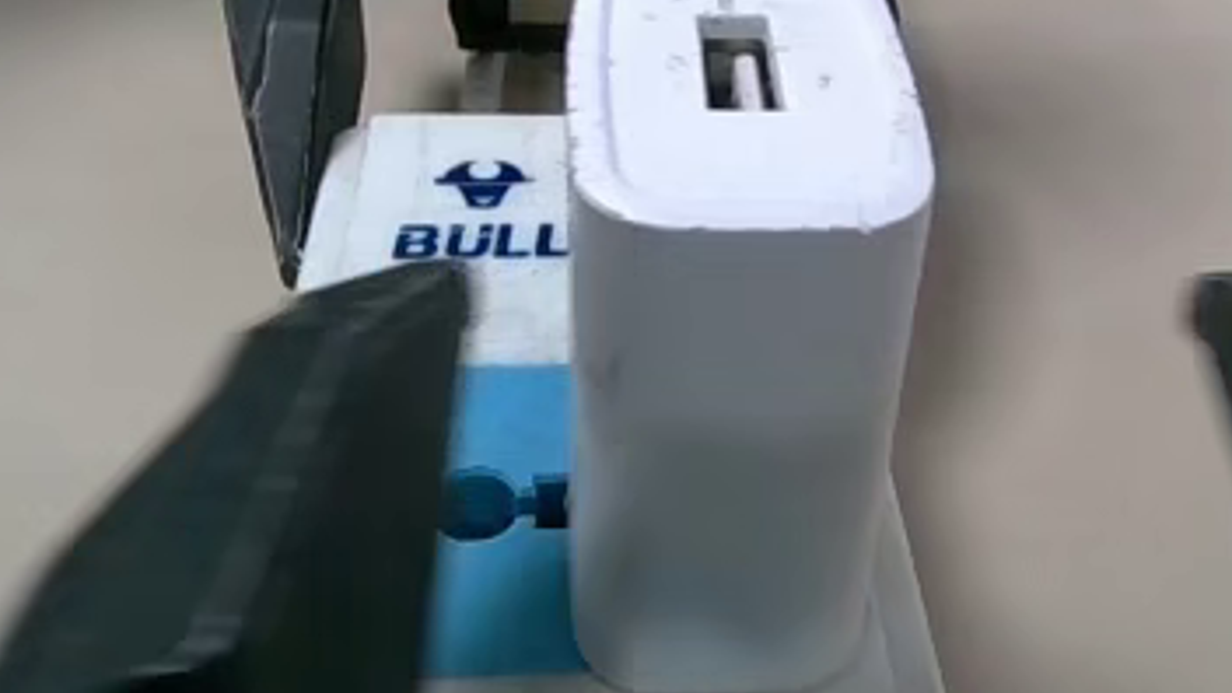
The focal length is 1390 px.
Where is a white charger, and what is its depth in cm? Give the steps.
Position in the image: (722, 313)
Edge pixels: (572, 314), (911, 314)
Apparent size = 911 - 572 = 339 px
Real size ~ 2.4 cm
Depth = focal length * real size / apparent size = 1390 * 2.4 / 339 = 9.8 cm
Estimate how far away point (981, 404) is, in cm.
18.6
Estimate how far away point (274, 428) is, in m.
0.075
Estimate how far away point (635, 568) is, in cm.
10.9
